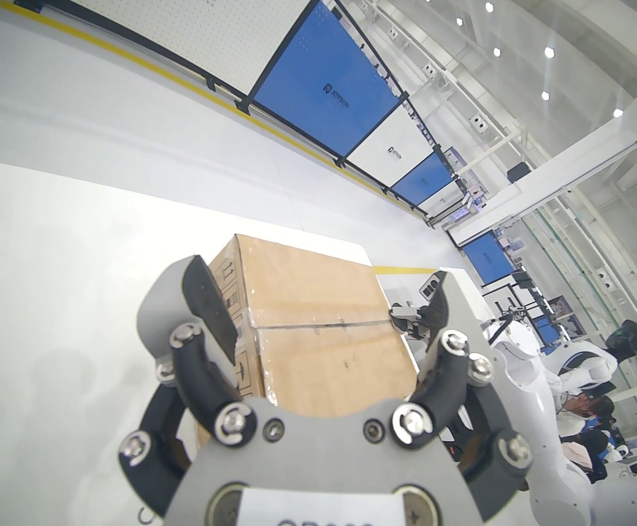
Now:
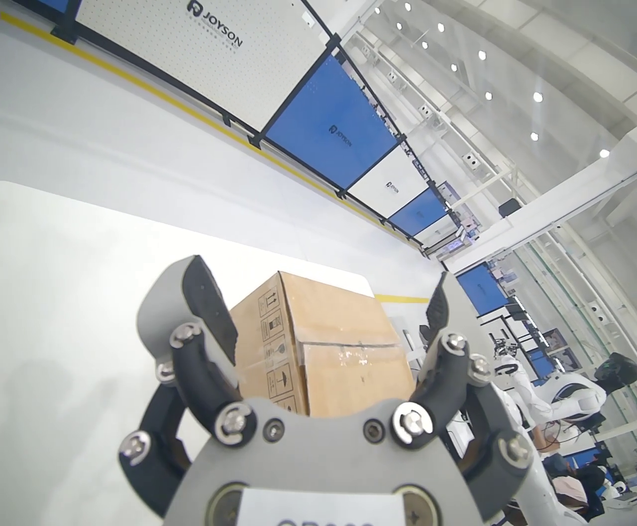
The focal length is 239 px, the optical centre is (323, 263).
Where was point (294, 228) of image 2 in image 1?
[290, 200]
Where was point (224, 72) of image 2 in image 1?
[203, 29]
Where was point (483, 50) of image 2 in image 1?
[490, 2]
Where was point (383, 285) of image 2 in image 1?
[384, 256]
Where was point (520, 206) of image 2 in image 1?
[530, 170]
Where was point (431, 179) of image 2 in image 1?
[436, 143]
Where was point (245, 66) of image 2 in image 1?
[225, 21]
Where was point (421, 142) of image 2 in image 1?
[425, 104]
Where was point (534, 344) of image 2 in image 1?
[540, 312]
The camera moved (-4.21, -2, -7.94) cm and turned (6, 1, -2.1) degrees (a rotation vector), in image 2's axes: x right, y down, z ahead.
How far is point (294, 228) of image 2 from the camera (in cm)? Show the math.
Same point in image 1: (290, 200)
Lens distortion: small
With the camera's turn undone = (290, 200) rotated by (-6, -1, 2.1) degrees = (288, 225)
Parallax in x = 288 - 294 = -6 px, too small to triangulate
Depth by eye ≈ 218.3 cm
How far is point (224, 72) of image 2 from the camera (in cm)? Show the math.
Same point in image 1: (203, 29)
Lens distortion: too large to triangulate
Depth by eye ≈ 181.7 cm
